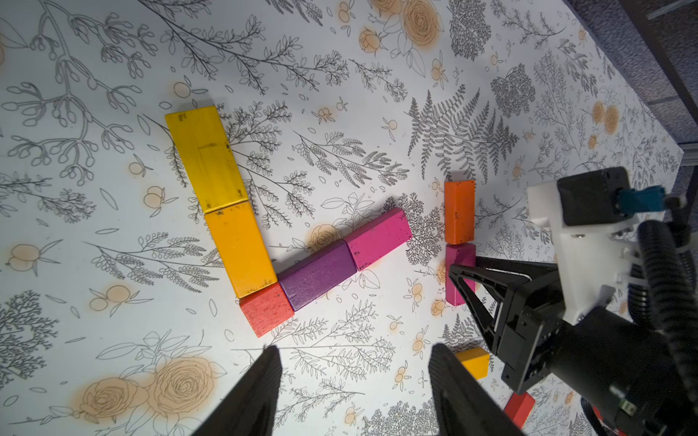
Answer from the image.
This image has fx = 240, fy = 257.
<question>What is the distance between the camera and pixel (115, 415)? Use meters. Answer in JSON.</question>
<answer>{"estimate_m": 0.165}</answer>
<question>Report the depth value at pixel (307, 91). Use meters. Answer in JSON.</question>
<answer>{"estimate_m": 0.190}</answer>
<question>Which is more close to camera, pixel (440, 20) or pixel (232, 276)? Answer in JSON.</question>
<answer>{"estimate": "pixel (232, 276)"}</answer>
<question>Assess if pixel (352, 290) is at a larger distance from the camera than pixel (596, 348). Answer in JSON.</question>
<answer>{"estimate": true}</answer>
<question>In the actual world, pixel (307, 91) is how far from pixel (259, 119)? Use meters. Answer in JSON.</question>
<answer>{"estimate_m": 0.043}</answer>
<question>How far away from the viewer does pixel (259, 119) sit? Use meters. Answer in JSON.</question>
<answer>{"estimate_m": 0.179}</answer>
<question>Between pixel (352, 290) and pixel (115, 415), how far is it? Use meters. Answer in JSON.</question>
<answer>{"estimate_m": 0.182}</answer>
